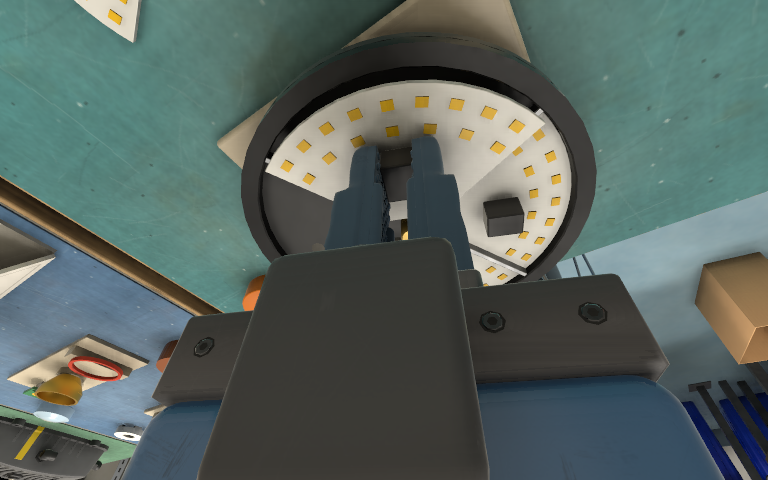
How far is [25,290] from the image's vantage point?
1.066 feet

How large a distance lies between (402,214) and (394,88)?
62 mm

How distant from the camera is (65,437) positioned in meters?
0.61

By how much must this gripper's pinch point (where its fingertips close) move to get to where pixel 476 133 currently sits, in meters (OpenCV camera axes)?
(0.031, -0.013, -0.010)

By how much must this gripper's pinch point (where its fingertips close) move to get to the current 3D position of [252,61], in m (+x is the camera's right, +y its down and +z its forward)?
(-0.074, -0.061, 0.027)

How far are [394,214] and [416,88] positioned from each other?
0.205 ft

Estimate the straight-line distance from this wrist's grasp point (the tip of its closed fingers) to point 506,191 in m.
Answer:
0.06

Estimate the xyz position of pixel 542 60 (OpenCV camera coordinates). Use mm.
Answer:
(79, -90, 178)

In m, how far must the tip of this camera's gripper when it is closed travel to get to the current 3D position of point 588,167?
0.09

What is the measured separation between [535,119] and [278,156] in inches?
4.24

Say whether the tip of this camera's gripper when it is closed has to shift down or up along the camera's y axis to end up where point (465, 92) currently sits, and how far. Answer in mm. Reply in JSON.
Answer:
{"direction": "up", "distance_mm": 25}

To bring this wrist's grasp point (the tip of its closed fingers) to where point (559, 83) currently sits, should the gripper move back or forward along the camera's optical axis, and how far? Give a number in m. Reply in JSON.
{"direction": "forward", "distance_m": 0.031}

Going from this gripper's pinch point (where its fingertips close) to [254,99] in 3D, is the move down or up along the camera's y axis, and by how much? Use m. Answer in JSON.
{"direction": "up", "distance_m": 0.047}

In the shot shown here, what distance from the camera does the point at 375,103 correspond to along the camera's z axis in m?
0.14

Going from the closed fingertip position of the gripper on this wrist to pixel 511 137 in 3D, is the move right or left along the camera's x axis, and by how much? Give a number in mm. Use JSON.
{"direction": "right", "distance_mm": 46}

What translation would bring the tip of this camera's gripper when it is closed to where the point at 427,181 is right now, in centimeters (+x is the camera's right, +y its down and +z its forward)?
(0.8, 1.1, -3.6)

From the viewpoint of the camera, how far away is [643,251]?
4.686 ft

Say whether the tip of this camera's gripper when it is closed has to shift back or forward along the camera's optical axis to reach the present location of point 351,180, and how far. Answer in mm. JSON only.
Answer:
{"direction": "back", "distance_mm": 23}

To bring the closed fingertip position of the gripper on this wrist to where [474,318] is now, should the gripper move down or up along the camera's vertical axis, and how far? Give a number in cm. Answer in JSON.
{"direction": "down", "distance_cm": 4.6}

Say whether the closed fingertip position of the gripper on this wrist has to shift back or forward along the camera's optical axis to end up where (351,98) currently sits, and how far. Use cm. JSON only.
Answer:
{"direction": "back", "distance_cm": 1.8}
